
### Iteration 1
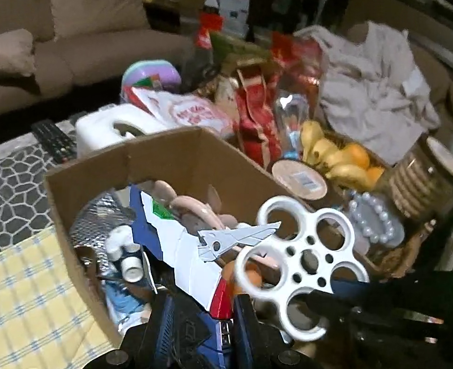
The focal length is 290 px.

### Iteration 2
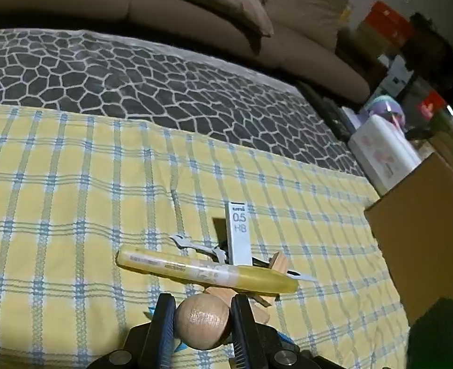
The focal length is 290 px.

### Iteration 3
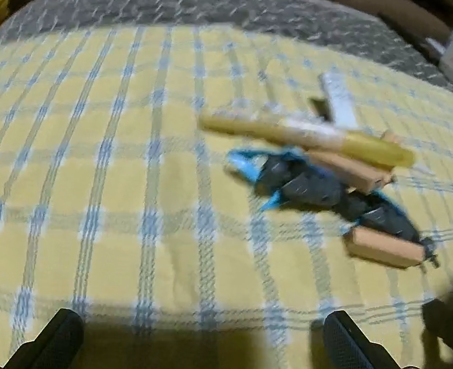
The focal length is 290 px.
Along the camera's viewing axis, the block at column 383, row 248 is 13.3 cm out.
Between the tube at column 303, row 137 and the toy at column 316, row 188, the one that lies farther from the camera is the tube.
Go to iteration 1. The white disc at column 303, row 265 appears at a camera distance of 21.9 cm.
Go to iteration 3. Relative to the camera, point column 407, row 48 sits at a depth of 43.1 cm.
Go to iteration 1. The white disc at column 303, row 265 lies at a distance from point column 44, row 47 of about 137.0 cm.
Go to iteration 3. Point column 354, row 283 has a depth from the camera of 13.2 cm.
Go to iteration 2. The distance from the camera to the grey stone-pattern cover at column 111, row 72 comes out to 35.0 cm.
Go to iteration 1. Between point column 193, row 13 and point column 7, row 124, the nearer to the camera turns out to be point column 193, row 13.
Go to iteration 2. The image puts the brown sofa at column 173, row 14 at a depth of 82.1 cm.
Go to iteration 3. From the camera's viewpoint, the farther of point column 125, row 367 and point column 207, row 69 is point column 207, row 69.
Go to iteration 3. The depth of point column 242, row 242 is 13.5 cm.
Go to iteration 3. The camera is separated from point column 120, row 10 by 30.7 cm.
